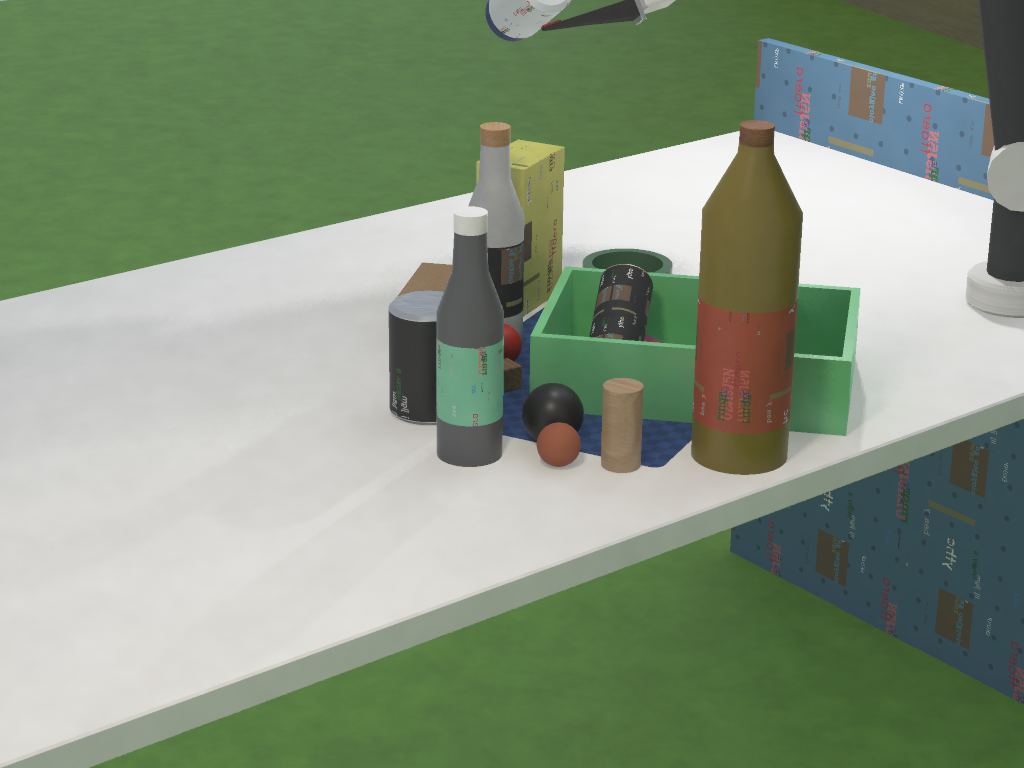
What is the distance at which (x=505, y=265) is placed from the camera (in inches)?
86.08

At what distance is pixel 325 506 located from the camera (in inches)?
74.66

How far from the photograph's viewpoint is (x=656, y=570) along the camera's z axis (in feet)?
10.535

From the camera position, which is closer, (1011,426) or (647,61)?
(1011,426)

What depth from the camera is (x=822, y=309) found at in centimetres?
220.5

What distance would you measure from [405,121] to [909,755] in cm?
296.2

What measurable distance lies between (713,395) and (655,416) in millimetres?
135

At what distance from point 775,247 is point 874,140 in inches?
39.81

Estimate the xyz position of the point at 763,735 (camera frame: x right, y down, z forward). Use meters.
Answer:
(0.320, 0.448, 2.796)

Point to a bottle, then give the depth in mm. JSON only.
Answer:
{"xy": [747, 312], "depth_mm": 1906}

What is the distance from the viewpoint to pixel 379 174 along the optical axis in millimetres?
4989

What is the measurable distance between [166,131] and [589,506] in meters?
3.578

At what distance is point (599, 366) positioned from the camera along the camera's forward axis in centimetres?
206.6

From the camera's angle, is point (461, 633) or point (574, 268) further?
point (461, 633)

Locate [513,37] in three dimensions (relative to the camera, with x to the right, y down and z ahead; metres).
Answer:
(0.002, -0.381, 2.414)

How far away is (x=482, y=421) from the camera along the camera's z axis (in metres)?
1.959

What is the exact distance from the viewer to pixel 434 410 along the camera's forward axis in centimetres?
204.9

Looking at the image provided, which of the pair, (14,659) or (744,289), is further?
(744,289)
